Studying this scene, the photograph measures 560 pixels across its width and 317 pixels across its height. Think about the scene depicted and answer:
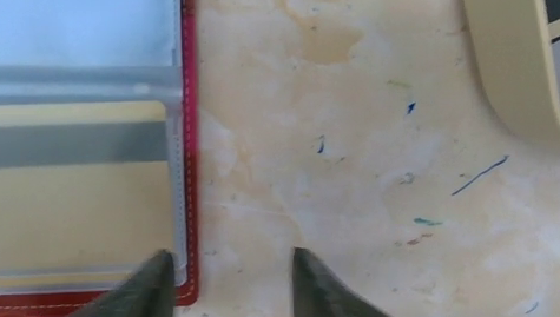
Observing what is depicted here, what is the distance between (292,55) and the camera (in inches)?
6.75

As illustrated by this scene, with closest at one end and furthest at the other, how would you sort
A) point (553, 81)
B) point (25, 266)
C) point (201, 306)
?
point (553, 81)
point (25, 266)
point (201, 306)

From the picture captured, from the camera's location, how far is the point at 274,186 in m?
0.181

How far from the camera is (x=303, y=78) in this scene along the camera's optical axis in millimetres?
174

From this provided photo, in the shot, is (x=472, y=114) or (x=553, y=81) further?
(x=472, y=114)

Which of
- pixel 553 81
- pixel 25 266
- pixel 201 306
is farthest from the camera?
pixel 201 306

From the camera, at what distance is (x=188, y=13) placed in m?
0.158

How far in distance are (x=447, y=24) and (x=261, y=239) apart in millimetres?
98

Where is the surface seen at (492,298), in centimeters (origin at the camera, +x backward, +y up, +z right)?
(-20.9, -5.7, 8.6)

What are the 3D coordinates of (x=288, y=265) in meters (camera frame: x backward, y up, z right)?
(-0.190, -0.040, 0.003)

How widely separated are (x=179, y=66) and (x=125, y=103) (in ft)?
0.066

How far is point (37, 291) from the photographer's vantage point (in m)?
0.166

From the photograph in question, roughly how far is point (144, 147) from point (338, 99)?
68 millimetres

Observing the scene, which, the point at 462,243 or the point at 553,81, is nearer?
the point at 553,81

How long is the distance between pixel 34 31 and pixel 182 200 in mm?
68

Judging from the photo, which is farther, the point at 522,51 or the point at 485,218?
the point at 485,218

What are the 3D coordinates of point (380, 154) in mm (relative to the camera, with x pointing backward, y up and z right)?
(-185, 1, 35)

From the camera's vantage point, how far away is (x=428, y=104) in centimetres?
18.4

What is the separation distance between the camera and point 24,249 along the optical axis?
0.161 metres

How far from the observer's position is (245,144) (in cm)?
17.6

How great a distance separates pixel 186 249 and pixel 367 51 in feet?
0.297

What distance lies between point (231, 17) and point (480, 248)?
12.9 centimetres

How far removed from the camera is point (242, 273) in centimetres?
18.7
